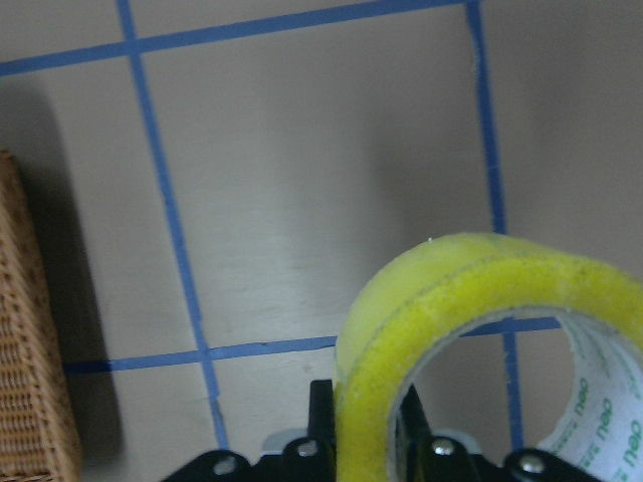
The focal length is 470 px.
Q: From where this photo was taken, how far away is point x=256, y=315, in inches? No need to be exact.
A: about 14 in
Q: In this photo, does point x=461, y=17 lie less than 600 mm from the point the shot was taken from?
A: yep
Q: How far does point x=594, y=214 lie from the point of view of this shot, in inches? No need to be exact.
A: about 13 in
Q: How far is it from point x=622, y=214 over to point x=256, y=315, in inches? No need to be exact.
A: about 11 in
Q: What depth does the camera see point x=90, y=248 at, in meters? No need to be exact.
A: about 0.36 m
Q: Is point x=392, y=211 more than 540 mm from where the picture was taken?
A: nope
